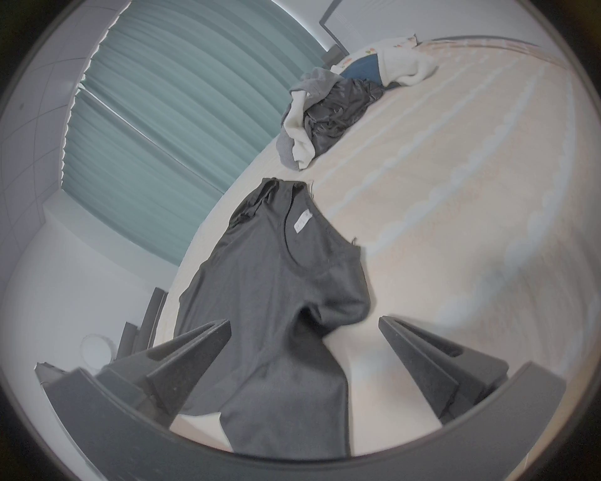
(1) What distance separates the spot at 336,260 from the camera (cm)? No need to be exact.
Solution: 14 cm
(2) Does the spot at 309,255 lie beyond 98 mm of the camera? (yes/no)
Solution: yes
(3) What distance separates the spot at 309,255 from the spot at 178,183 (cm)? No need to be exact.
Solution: 198 cm
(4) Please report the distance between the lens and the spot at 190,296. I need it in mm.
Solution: 403 mm
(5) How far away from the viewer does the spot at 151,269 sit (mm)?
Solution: 1906 mm
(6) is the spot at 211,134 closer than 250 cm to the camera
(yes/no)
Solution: yes
